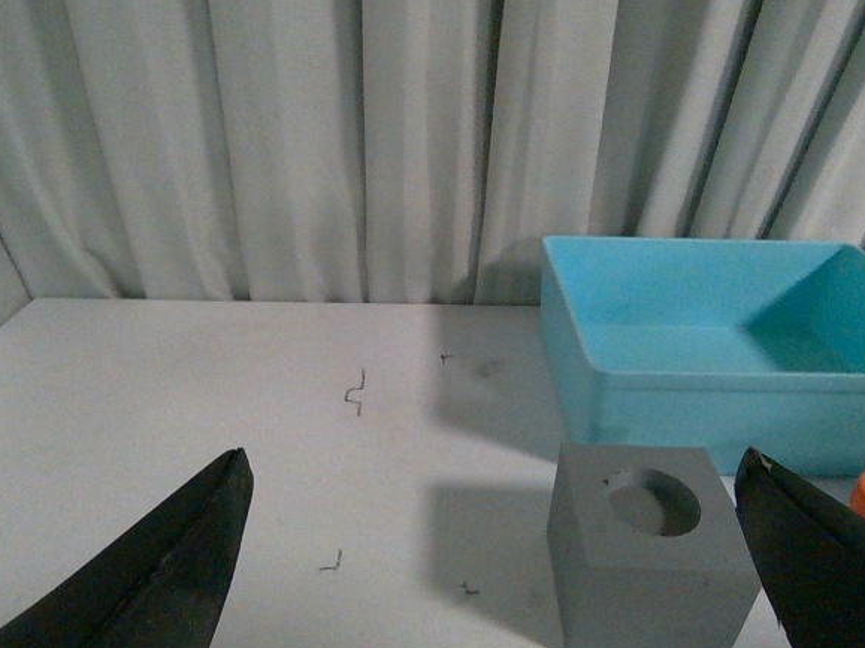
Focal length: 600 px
Wrist image vertical direction from the tool axis for the gray cube at <650, 568> ... down
the gray cube at <650, 568> offset left or right of the gripper (m; count right as positive) ... 0.101
the gray cube at <650, 568> forward distance from tips along the tool axis (m) ... 0.115
